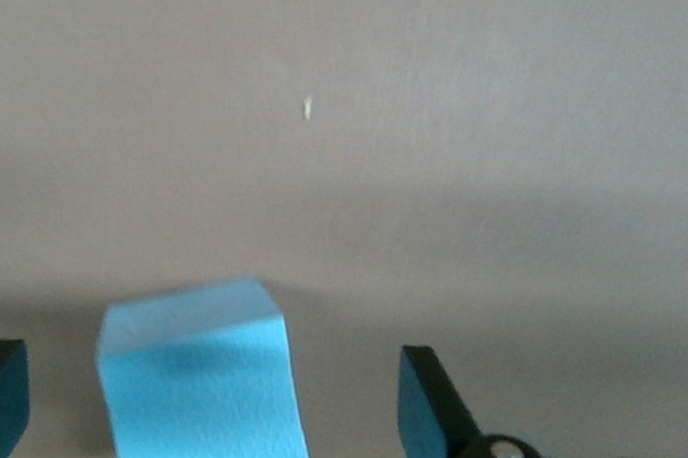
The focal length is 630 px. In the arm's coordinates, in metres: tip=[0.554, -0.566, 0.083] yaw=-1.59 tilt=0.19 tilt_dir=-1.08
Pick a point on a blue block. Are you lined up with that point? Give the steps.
Blue block: pixel (204, 403)
Spot straight below the gripper: (208, 357)
Error right in the picture ≈ -0.001 m
Error up in the picture ≈ -0.013 m
Picture right, in the arm's axes = (cos(yaw), sin(yaw)) = (cos(-1.59), sin(-1.59)) = (-0.019, -1.000)
Picture up, in the arm's axes = (-sin(yaw), cos(yaw)) = (1.000, -0.019)
Move = error right × picture right + error up × picture up = -0.001 × (-0.019, -1.000) + (-0.013) × (1.000, -0.019) = (-0.013, 0.001) m
New position = tip + move = (0.554, -0.566) + (-0.013, 0.001) = (0.541, -0.565) m
Length of the move = √((-0.013)² + 0.001²) = 0.013 m
Lined up (within 0.02 m)? 0.013 < 0.02, so yes
